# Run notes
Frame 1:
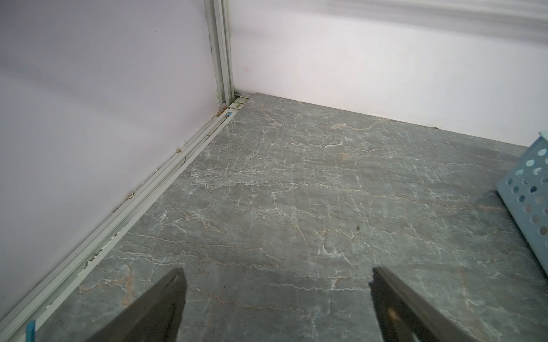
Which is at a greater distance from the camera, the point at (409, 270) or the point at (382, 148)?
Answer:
The point at (382, 148)
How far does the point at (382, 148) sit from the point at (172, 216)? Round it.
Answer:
0.33 m
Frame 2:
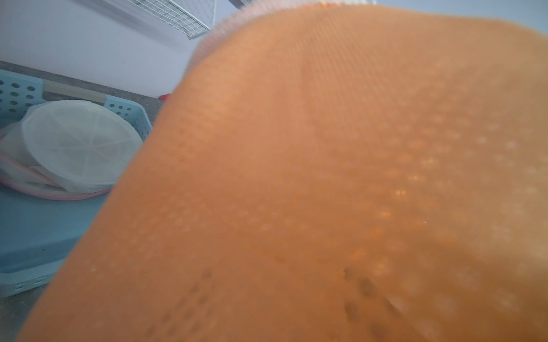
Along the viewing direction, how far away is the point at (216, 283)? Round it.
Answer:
0.06 m
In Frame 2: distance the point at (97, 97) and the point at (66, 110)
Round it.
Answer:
0.05 m
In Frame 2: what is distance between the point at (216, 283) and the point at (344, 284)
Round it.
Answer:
0.04 m
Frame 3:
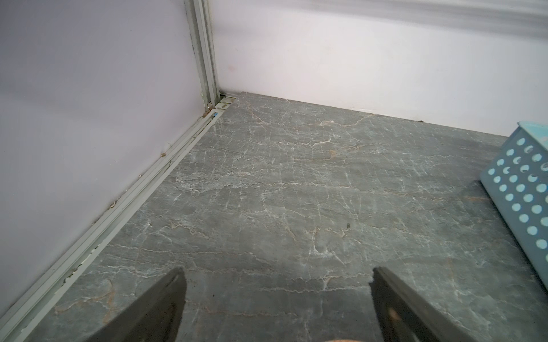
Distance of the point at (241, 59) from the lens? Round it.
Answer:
0.42 m
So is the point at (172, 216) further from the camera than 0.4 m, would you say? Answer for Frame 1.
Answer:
Nope
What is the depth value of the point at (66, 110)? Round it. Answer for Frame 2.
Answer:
0.34 m
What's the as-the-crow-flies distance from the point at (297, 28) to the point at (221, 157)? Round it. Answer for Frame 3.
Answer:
0.27 m
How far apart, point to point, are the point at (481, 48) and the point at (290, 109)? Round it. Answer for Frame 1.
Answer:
0.33 m
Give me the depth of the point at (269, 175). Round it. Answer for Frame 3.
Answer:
0.27 m
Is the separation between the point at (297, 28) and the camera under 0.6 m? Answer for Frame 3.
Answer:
Yep
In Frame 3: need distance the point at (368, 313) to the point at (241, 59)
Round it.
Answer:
0.45 m
